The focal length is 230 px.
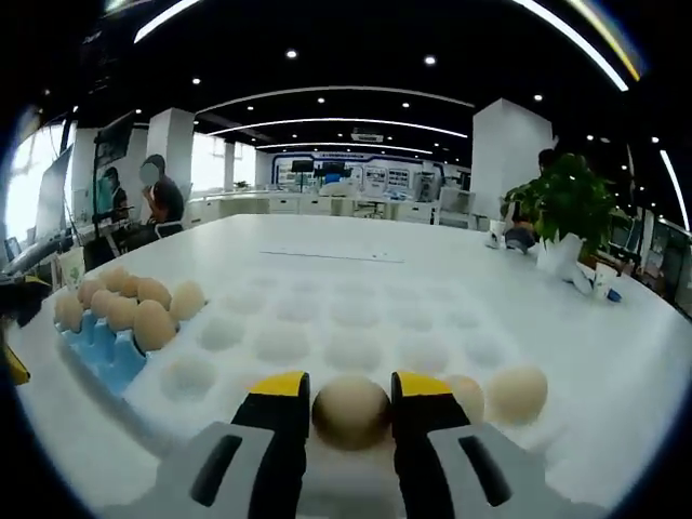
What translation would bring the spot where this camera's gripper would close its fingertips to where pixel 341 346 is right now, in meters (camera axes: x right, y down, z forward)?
(-0.018, 0.002, 0.034)

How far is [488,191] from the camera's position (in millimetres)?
2817

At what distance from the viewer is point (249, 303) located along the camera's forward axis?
8.00 inches

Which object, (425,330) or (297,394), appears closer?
(297,394)

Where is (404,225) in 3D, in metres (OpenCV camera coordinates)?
(0.219, -0.170, 0.881)

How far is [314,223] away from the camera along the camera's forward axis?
2.675 feet

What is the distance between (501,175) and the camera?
7.986ft

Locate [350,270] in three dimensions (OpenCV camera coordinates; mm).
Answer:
(2, 5, 389)

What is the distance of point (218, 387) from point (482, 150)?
4029 millimetres

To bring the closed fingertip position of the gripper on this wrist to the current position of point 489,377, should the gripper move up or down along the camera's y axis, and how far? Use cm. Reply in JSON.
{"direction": "down", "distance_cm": 2.1}

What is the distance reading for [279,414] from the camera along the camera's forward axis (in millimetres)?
63

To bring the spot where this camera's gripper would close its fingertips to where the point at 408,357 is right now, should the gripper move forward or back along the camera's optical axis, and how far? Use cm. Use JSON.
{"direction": "forward", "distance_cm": 2.4}

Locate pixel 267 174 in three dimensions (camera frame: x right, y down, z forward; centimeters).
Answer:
(-227.6, -259.6, 567.3)

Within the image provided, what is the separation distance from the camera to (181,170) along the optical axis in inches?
123.50

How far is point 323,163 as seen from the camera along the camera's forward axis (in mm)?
5291

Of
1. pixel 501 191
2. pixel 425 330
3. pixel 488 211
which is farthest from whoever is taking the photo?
pixel 488 211

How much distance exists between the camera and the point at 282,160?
18.677 feet

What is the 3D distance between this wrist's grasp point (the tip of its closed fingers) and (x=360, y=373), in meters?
0.01

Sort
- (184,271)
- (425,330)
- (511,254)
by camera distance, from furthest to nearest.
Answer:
1. (511,254)
2. (184,271)
3. (425,330)

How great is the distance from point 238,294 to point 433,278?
0.988 ft

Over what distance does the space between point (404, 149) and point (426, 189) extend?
3132 mm

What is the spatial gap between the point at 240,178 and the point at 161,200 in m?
4.61

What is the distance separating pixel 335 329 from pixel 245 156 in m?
6.67

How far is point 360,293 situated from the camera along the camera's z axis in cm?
24.8

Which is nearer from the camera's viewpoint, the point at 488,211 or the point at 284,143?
the point at 488,211

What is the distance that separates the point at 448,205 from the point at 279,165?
4.91 meters

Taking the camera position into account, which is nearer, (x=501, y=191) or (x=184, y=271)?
(x=184, y=271)
